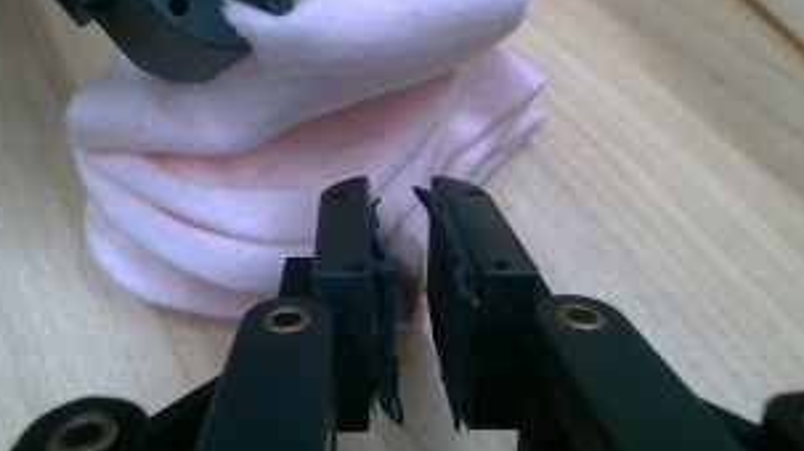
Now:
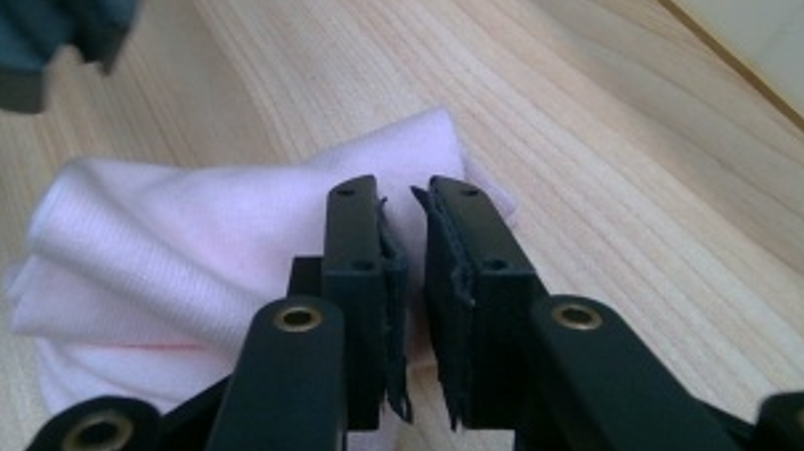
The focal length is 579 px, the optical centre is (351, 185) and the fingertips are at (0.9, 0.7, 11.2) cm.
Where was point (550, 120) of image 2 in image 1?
[546, 36]
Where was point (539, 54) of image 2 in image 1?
out of view
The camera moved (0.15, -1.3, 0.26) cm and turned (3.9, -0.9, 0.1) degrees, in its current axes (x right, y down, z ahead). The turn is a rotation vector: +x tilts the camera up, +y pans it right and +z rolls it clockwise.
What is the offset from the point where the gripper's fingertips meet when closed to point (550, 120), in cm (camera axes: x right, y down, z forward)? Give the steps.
Same point in image 1: (546, 36)
Lens distortion: small
Without the rotation = (546, 36) rotated by (-3.9, 0.9, -0.1) degrees = (553, 76)
Shift in y = 76 - 120 = -44 px
Pixels from centre = 76 - 185 = -109 px
Depth = (focal length × move down - pixels from centre × move ahead) / shift = (579 × (-1.3) - (-109) × 0.26) / (-44) = (-752.7 - (-28.34)) / (-44) = -724.36 / (-44) = 16.5 cm
Right of the camera = (x - centre x) × depth / focal length = (550 - 351) × 16.5 / 579 = 5.7 cm
Down from the camera = (y - centre y) × depth / focal length = (120 - 185) × 16.5 / 579 = -1.9 cm
Offset = (right, down, depth) - fingertips = (5.7, -1.9, 16.5) - (0.9, 0.7, 11.2) = (4.8, -2.6, 5.3) cm
If I closed now, would that point be between the fingertips? no
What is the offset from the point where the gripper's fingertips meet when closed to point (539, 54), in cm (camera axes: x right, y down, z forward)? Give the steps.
Same point in image 1: out of view, so can't triangulate
Depth by eye ≈ 17.1 cm
Right of the camera = (x - centre x) × depth / focal length = (539 - 351) × 17.1 / 579 = 5.6 cm
Down from the camera = (y - centre y) × depth / focal length = (54 - 185) × 17.1 / 579 = -3.9 cm
Offset = (right, down, depth) - fingertips = (5.6, -3.9, 17.1) - (0.9, 0.7, 11.2) = (4.7, -4.6, 5.9) cm
If I closed now, would that point be between the fingertips? no
